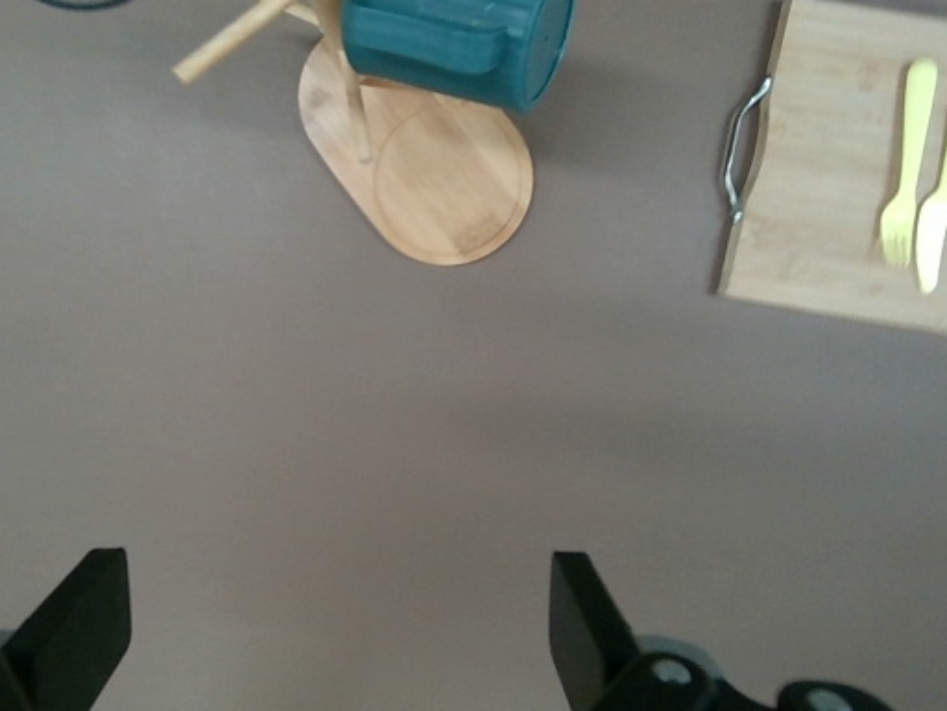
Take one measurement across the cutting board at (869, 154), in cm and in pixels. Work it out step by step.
Real span ≈ 24.2 cm
Edges: (842, 317), (893, 11)
Apparent span = √((893 − 842)² + (317 − 11)²) = 310 px
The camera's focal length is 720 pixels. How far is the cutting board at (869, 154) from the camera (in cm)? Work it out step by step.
Distance = focal length × real span ÷ apparent span = 720 × 24.2 ÷ 310 = 56.2 cm
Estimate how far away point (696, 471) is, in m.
0.62
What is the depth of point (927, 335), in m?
0.60
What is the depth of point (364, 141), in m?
0.55
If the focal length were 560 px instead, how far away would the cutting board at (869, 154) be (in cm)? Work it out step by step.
Distance = focal length × real span ÷ apparent span = 560 × 24.2 ÷ 310 = 43.7 cm
